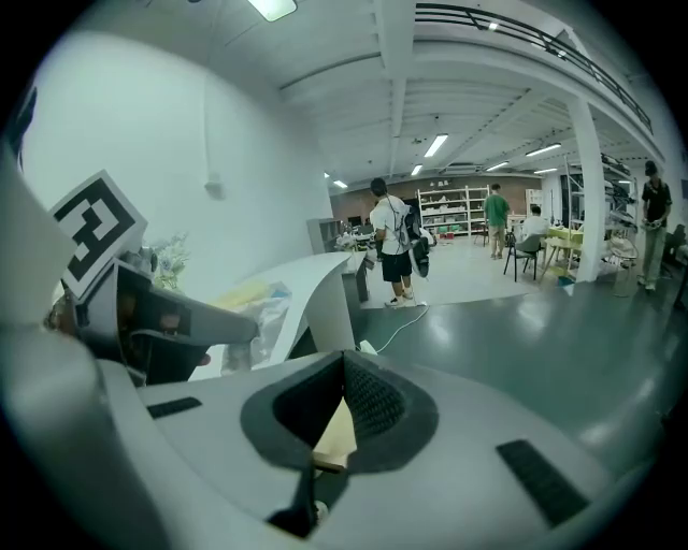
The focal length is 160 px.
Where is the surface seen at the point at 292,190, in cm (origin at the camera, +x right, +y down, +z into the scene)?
(-48.0, -77.0, 140.2)

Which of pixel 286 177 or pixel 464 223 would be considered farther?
pixel 464 223

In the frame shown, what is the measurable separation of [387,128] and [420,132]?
0.804 metres

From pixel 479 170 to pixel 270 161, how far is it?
21.419ft

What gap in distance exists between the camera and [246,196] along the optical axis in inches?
34.48

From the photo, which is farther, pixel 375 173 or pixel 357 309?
pixel 375 173

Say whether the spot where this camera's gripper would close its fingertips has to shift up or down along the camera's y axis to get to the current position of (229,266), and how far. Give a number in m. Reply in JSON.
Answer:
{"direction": "up", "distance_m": 0.081}

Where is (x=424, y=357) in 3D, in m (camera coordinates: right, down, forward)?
(0.547, 0.581, 0.969)

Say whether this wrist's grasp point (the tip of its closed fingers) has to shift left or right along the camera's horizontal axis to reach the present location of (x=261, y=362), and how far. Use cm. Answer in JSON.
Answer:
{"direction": "left", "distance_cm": 6.9}

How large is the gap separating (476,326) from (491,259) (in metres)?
2.752

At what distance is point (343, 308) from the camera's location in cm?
101.5

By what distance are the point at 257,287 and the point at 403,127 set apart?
3531 millimetres

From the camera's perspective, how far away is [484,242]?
367.9 centimetres

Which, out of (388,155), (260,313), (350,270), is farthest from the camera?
(388,155)

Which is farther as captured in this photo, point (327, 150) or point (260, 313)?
point (327, 150)

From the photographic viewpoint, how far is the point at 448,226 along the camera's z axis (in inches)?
186.53

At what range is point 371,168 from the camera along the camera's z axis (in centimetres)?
440.6

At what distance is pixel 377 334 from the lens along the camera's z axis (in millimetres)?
1298

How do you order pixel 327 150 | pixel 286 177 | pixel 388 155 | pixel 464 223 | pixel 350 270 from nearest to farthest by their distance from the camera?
pixel 286 177, pixel 350 270, pixel 327 150, pixel 388 155, pixel 464 223

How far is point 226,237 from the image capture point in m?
0.739

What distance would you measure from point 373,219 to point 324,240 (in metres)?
0.587

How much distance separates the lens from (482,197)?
434.5 centimetres

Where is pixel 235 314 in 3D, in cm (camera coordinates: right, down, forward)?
(-9.5, 3.7, 12.6)

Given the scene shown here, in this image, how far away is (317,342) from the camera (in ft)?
3.377

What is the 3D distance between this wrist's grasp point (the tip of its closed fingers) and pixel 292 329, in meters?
0.266

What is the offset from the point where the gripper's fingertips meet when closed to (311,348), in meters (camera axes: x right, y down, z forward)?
(-0.265, 0.585, 1.160)

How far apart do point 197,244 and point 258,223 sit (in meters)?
0.451
